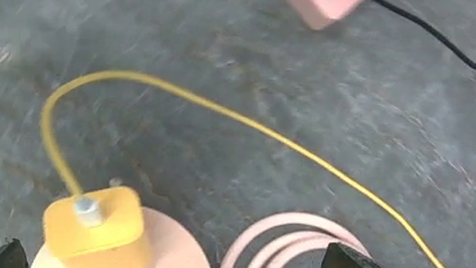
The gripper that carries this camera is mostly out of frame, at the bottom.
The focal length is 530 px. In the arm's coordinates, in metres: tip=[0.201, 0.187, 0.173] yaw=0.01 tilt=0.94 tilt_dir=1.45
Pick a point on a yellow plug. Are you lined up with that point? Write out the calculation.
Yellow plug: at (101, 245)
Where the gripper would land, going straight down: (145, 243)
Offset right in the image ~ -0.019 m
Offset up in the image ~ -0.001 m
Image right, in the arm's axes = (cos(yaw), sin(yaw)) = (cos(0.01), sin(0.01)) = (1.000, 0.010)
Image up, in the arm's axes = (-sin(yaw), cos(yaw)) = (-0.010, 1.000)
Move = offset right * image right + offset up * image up = -0.019 * (1.000, 0.010) + (-0.001) * (-0.010, 1.000) = (-0.019, -0.001) m
Target = tip + move = (0.201, 0.187) + (-0.019, -0.001) = (0.182, 0.186) m
Length of the move = sqrt((-0.019)**2 + (-0.001)**2) = 0.019 m
Lined up (within 0.02 m)? 0.019 < 0.02, so yes
